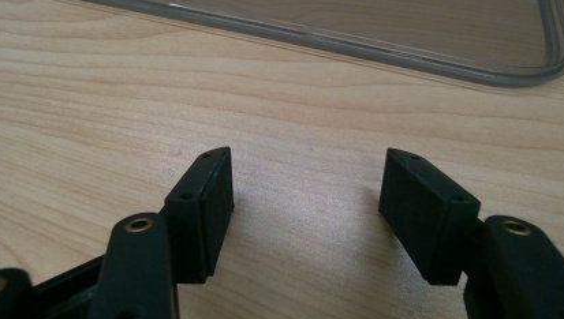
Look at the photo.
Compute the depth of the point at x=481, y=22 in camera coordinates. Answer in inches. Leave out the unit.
6.4
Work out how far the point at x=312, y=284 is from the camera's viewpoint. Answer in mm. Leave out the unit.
97
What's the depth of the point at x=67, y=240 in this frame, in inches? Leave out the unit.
4.1
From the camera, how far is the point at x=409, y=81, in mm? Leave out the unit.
140
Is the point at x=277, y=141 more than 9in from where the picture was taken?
No.
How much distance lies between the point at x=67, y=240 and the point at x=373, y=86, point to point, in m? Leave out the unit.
0.139
